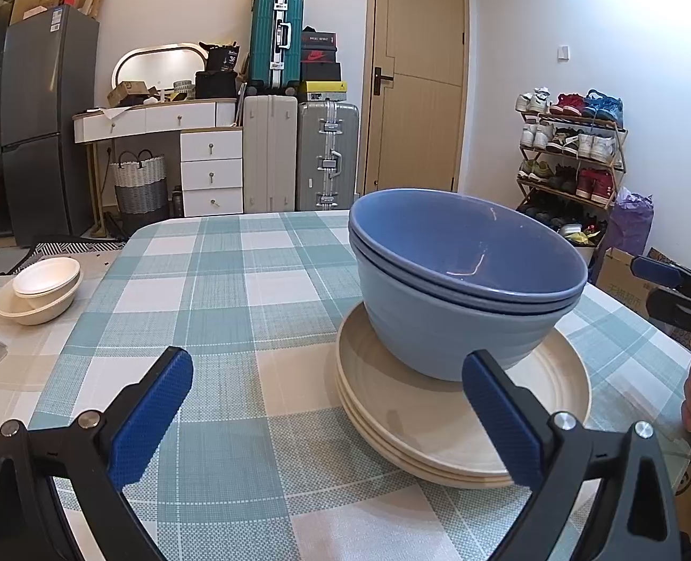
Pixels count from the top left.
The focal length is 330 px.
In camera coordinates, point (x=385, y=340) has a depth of 242 millimetres.
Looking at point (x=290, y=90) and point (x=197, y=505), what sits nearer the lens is point (x=197, y=505).
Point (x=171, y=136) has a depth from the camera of 2005 millimetres.
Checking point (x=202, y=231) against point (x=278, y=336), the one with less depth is point (x=278, y=336).
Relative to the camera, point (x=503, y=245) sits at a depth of 300 millimetres.
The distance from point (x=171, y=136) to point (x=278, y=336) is 2347 millimetres.
